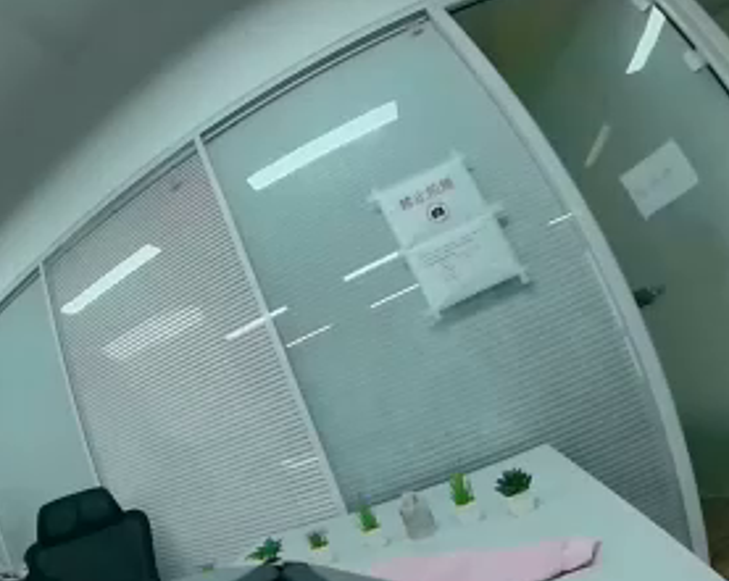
> Is it the shirt at (x=459, y=569) or the spot at pixel (x=390, y=201) that's closer to the camera?
shirt at (x=459, y=569)
> How far back from the lens is the spot at pixel (x=464, y=419)? In feet, please. A rough figure will do. Digits only.
4
> The spot at pixel (x=201, y=172) is how far from the camera? In feet, please. A rough figure will do. Digits only.
5
> Give the depth of the spot at pixel (x=188, y=301) relative to the camera. In feet, please. A rough figure will do. Digits only.
5
> In this picture, how far from the camera is the spot at pixel (x=314, y=453)? In feet, please. A rough figure will do. Digits only.
4
